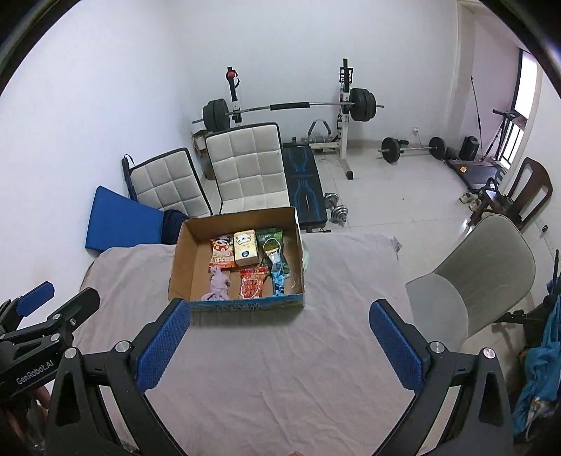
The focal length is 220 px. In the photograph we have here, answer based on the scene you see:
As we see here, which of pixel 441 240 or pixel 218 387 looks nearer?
pixel 218 387

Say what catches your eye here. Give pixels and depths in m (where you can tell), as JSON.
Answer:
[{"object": "grey chair", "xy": [470, 281]}, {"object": "grey cloth", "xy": [280, 368], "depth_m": 0.351}, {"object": "lilac cloth", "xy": [218, 286], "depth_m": 0.466}, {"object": "cardboard box", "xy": [186, 259], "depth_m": 0.478}]

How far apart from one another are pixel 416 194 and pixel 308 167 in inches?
35.06

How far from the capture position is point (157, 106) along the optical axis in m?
0.953

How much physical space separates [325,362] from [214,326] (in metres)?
0.238

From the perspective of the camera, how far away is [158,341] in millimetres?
76

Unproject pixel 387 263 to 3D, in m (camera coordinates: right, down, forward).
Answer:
(0.256, 0.072, 0.471)

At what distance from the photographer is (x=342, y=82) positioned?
1.204m

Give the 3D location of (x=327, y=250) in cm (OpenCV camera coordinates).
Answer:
(11.1, 4.1, 50.9)

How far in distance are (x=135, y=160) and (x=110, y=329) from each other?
0.780 meters

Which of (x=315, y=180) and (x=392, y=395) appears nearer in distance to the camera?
(x=392, y=395)

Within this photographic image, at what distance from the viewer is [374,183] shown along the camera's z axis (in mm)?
1549

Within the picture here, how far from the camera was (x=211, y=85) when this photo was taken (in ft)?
4.330

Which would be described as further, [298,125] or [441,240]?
[298,125]

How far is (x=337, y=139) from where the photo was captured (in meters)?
1.728

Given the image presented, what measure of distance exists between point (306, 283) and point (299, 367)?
7.25 inches

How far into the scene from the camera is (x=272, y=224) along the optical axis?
1.760 ft

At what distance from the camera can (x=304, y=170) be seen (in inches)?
57.68
